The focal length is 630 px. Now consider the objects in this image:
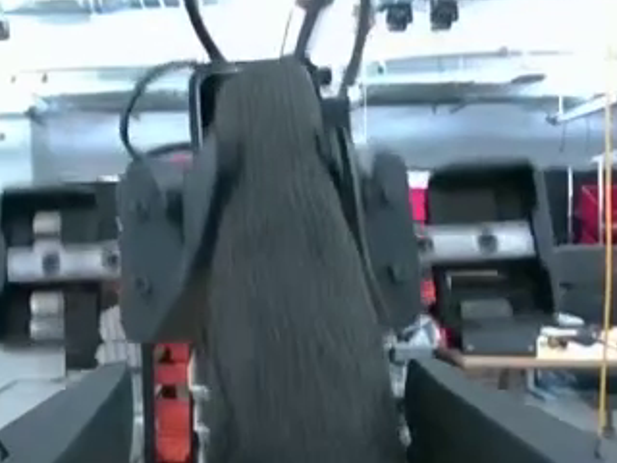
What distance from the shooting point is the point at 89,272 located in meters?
0.201

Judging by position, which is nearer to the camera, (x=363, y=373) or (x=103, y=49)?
(x=363, y=373)

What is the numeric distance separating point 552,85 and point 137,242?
5099mm

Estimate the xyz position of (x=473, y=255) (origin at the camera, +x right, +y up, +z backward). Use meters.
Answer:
(0.054, -0.009, -0.219)

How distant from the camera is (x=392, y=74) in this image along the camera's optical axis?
4.677 m

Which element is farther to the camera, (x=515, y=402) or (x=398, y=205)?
(x=398, y=205)

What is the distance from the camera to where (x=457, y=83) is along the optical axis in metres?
4.767

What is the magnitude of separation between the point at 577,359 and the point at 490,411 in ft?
7.368

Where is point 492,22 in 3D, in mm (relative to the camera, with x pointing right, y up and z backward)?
(1174, 1362, -4421)

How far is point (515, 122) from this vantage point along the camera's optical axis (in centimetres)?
491.5

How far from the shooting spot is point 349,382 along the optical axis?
10.0 centimetres

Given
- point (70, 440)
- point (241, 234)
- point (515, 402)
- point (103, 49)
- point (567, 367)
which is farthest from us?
point (103, 49)

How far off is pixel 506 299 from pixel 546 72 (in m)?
5.034

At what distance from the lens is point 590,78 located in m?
4.888

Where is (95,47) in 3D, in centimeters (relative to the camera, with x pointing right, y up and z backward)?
(-151.0, 130.4, -430.7)

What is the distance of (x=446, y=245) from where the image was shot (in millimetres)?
219

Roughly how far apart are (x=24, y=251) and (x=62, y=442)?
14.5 cm

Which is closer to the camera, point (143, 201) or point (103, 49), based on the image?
point (143, 201)

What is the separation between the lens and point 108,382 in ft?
0.288

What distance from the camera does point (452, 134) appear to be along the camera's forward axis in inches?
191.30

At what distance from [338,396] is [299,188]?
4.0 centimetres

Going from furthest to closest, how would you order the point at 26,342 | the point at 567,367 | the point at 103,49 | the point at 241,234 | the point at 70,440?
the point at 103,49, the point at 567,367, the point at 26,342, the point at 241,234, the point at 70,440
